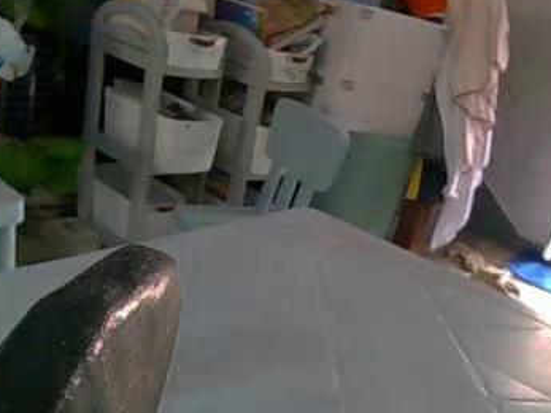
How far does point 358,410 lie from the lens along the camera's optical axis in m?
0.407

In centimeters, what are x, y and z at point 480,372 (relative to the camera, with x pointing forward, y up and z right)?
(48.7, -13.1, 16.1)

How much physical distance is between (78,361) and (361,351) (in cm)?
43.2

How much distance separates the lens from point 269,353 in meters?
0.451

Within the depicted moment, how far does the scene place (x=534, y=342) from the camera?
55.9cm

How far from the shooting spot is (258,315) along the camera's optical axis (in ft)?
1.645

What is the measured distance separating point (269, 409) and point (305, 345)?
88 mm

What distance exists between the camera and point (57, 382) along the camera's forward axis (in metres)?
0.066

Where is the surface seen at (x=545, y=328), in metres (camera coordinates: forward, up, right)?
(0.594, -0.117, 0.261)

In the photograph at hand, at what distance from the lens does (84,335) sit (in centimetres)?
7.2

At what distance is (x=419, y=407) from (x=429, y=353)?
0.082m

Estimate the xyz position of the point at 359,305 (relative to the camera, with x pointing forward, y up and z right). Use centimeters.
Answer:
(55.5, -8.7, 7.4)

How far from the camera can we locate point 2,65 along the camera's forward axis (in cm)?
165.6

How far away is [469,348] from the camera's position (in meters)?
0.524

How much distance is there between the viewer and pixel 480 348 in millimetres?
528
